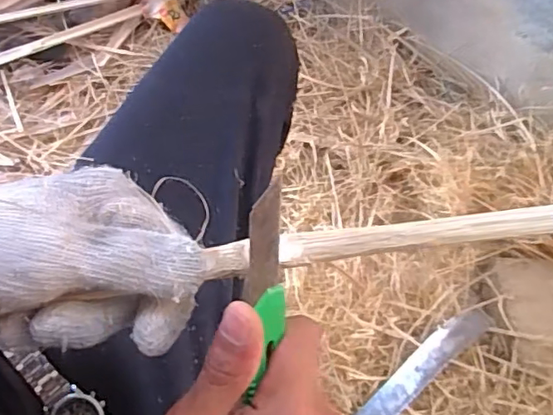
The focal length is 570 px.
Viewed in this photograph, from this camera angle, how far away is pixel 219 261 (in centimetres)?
24.4

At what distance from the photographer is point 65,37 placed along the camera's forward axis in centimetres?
97.4

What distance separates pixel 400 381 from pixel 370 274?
5.82 inches

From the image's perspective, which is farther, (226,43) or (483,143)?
(483,143)

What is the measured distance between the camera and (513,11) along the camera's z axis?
850mm

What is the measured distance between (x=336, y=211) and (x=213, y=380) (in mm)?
662

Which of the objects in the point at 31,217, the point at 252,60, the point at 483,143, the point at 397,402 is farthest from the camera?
the point at 483,143

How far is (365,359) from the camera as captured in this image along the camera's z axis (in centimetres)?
75.1

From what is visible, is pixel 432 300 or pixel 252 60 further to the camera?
pixel 432 300

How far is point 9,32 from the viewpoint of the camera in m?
0.969

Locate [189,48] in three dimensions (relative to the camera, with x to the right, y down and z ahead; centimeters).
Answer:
(-7.1, -12.9, 44.1)

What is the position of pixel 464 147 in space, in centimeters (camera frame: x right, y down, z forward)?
(28.6, -9.6, 89.3)

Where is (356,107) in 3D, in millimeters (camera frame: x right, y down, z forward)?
(131, -169, 944)

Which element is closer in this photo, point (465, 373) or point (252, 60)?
point (252, 60)

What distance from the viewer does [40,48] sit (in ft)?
3.139

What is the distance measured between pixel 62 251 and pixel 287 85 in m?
0.289

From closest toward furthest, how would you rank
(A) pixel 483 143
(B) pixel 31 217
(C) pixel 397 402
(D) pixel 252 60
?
1. (B) pixel 31 217
2. (D) pixel 252 60
3. (C) pixel 397 402
4. (A) pixel 483 143

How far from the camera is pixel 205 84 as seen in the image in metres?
0.429

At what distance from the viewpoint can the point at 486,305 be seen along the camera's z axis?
79.4cm

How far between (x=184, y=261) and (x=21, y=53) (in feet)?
2.873

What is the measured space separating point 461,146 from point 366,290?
28.6 centimetres

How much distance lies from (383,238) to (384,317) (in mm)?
561

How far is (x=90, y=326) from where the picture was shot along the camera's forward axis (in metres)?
0.245
